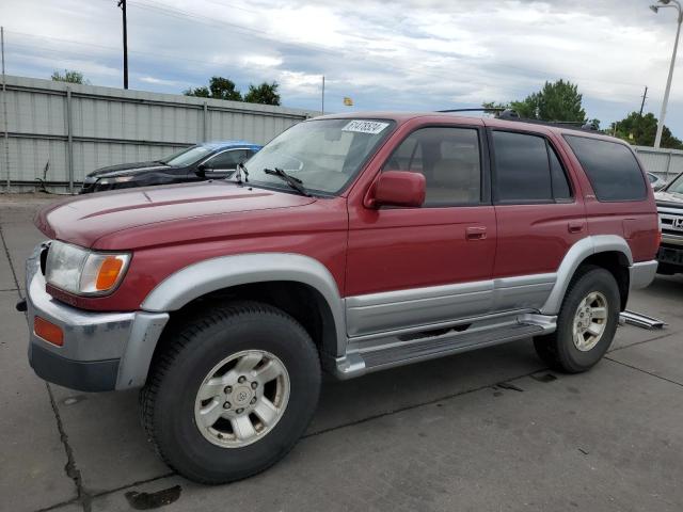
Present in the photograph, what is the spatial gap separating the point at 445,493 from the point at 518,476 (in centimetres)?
45

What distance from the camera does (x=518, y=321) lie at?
4.00 metres

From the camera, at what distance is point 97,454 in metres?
2.95

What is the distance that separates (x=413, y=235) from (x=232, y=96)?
5538 cm

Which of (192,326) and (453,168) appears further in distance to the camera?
(453,168)

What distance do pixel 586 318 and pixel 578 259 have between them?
2.01 feet

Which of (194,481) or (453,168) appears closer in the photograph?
(194,481)

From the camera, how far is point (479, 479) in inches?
114

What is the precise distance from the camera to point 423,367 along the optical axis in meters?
4.45

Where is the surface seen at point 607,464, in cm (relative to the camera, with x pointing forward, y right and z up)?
(311, 147, -115)

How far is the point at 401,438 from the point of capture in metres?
3.28

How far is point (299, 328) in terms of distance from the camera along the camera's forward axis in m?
2.82

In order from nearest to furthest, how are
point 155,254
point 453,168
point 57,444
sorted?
1. point 155,254
2. point 57,444
3. point 453,168

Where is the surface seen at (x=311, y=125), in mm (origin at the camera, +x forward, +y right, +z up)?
(3949, -214, 920)

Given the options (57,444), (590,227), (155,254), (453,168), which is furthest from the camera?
(590,227)

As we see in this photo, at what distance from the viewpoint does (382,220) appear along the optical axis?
3.08 m

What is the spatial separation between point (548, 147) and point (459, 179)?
1.04 m

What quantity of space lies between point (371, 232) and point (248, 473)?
1.38 meters

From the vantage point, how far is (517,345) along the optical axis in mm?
5203

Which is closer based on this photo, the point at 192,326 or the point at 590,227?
the point at 192,326

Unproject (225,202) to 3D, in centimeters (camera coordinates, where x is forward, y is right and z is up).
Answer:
(290, -60, 28)

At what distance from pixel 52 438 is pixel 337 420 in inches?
63.2

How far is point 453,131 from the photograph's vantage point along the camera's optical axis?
3.60 meters
